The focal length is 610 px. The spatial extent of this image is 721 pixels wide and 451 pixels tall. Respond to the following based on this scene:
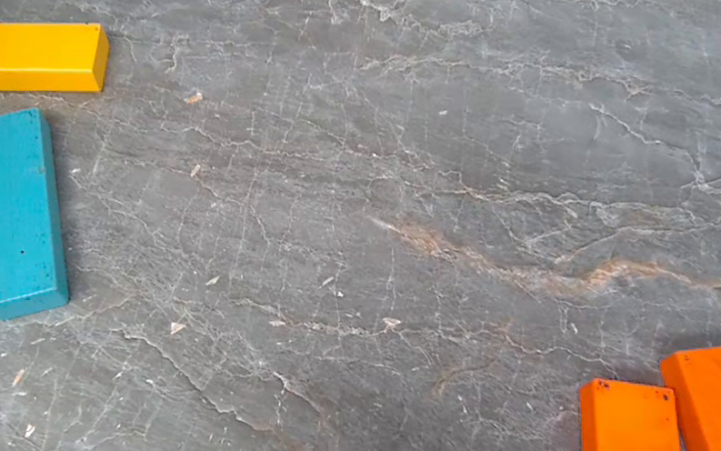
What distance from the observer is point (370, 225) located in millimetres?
276

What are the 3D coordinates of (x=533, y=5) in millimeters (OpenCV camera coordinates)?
(87, -106, 350)

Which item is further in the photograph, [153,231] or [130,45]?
[130,45]

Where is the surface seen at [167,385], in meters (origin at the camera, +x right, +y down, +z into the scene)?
(-0.078, 0.060, 0.233)

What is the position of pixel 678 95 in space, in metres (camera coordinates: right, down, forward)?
(0.151, -0.057, 0.328)

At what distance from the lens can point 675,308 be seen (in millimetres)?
273

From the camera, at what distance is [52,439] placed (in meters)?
0.22

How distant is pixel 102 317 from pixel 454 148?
0.18m

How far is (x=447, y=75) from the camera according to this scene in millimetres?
322

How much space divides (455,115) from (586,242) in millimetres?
82

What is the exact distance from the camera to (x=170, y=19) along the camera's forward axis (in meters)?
0.33

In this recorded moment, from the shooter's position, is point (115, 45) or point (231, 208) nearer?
point (231, 208)

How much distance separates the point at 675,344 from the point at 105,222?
0.25 metres

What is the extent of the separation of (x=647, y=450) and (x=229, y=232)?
181mm

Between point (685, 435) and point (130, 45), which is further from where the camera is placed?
point (130, 45)

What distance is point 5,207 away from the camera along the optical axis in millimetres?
247

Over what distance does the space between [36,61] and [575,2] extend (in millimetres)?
278

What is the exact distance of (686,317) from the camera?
271mm

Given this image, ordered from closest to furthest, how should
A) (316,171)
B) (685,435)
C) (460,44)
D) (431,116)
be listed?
(685,435)
(316,171)
(431,116)
(460,44)

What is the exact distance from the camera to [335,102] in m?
0.31

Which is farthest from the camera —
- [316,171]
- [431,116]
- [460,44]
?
[460,44]

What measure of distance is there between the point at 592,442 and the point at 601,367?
0.03 metres

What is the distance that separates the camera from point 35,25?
296 millimetres
